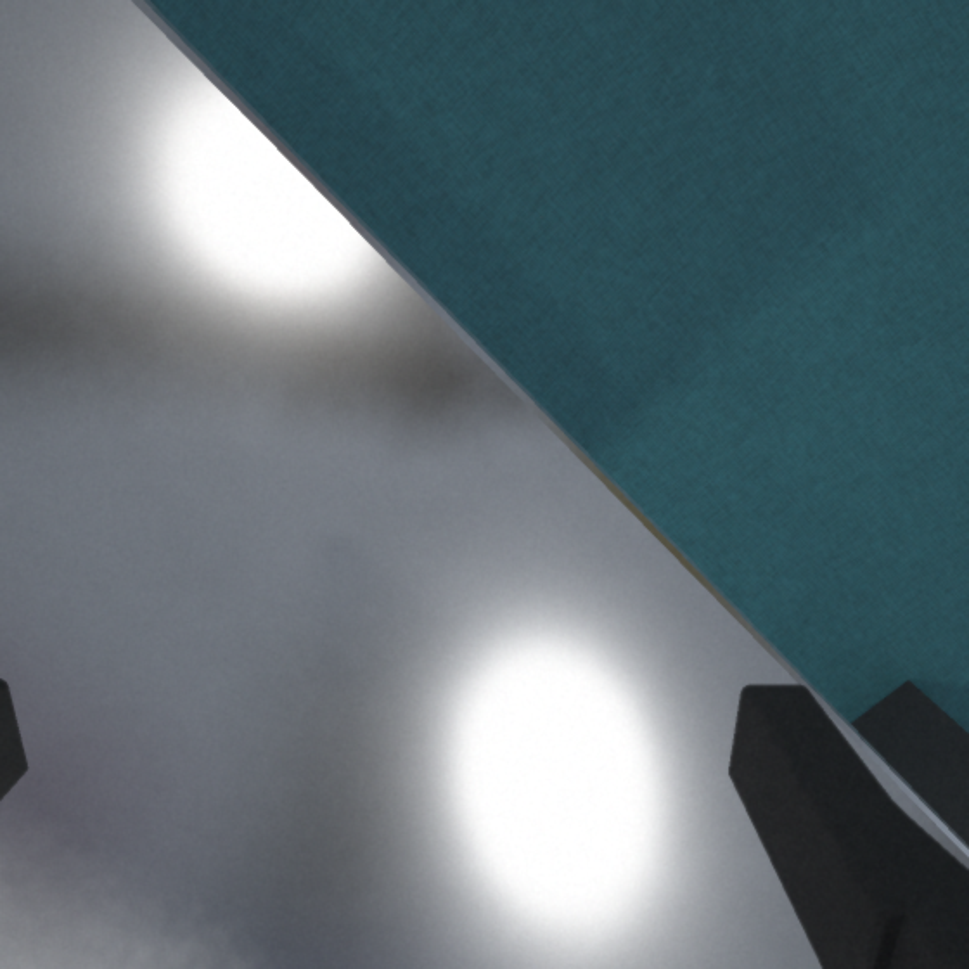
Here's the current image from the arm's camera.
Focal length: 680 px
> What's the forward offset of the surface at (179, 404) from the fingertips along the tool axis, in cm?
around 11.1 cm
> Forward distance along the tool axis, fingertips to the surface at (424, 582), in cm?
around 11.3 cm
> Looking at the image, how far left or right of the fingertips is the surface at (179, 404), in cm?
left 7.1 cm
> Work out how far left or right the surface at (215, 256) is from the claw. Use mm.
left 56 mm
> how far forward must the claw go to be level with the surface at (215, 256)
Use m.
around 0.112 m
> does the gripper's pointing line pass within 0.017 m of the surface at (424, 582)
no
